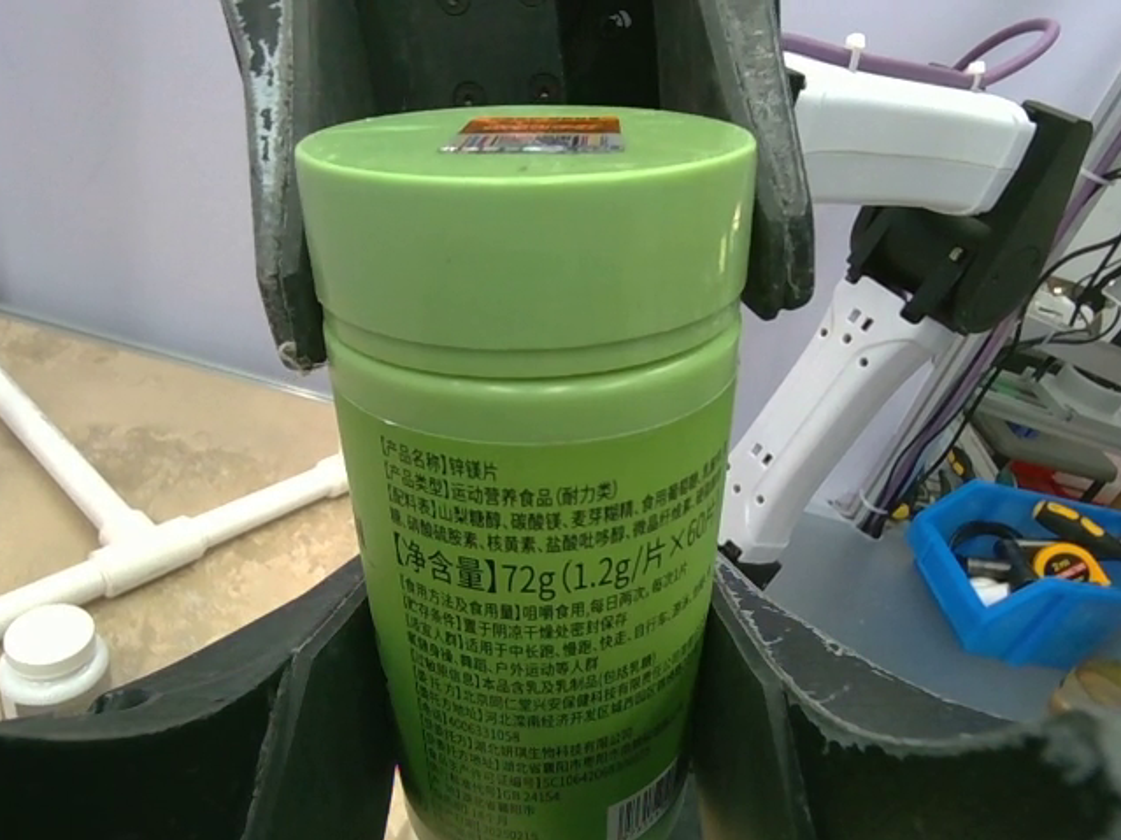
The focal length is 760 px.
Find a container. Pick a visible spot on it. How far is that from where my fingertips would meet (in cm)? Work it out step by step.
Where the fingertips would meet: at (549, 549), depth: about 14.8 cm
Container: at (528, 232), depth: about 6.5 cm
Ahead = object depth - fingertip depth = 6.5 - 14.8 = -8.3 cm
Right of the fingertips: about 0.2 cm
Down from the fingertips: about -4.1 cm
Distance = sqrt(ahead^2 + right^2 + down^2) = sqrt((-8.3)^2 + 0.2^2 + (-4.1)^2) = 9.3 cm
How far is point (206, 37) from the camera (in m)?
0.645
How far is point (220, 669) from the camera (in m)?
0.082
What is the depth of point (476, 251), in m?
0.065
